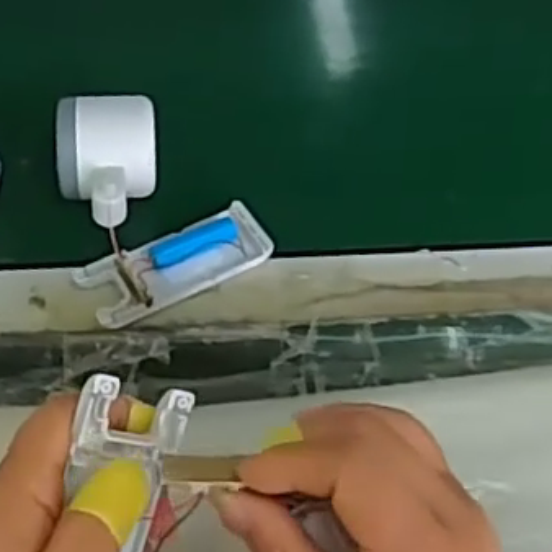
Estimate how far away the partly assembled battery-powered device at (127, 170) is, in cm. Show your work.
Edge pixels: (124, 95), (124, 327)
Real span ≈ 12.8 cm
Span in the image = 327 − 95 = 232 px
Focal length ≈ 920 px
Distance = focal length × real span ÷ span in the image = 920 × 12.8 ÷ 232 = 50.8 cm
